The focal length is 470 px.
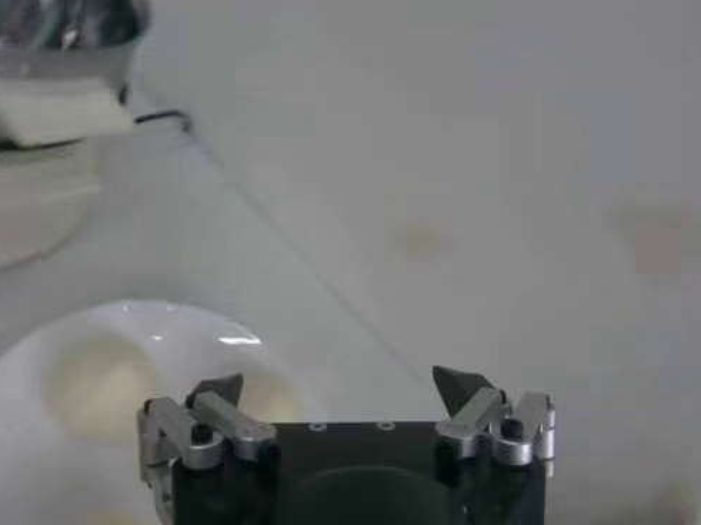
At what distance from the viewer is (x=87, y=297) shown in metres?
0.425

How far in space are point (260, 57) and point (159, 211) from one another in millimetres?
233

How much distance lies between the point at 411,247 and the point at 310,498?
1.537 feet

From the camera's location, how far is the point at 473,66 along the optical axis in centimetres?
48.9

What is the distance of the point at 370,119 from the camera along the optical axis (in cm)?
55.4

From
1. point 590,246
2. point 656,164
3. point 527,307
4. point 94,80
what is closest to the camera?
point 94,80

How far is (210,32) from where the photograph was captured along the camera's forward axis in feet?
2.004

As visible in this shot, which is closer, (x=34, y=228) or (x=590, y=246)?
(x=34, y=228)

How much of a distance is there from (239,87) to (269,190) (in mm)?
140

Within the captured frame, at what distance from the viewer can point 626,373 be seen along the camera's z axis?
1.689 ft

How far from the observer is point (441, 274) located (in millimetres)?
574

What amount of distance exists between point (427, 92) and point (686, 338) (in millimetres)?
360

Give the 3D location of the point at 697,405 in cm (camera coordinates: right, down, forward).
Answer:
(35.0, 14.6, 49.4)

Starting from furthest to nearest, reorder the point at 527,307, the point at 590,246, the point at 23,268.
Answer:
the point at 527,307 → the point at 590,246 → the point at 23,268

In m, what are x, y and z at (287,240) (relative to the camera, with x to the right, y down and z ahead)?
(-0.089, -0.031, 0.659)

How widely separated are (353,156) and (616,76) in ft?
0.905

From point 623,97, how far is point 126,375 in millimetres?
505

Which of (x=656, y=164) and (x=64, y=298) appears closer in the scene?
(x=64, y=298)

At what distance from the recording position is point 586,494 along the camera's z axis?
1.889 ft

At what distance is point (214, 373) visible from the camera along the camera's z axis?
1.442ft

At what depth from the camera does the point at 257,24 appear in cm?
58.0

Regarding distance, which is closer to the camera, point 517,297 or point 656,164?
point 656,164

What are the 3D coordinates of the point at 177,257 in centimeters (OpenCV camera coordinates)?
(-19.7, -0.6, 52.2)
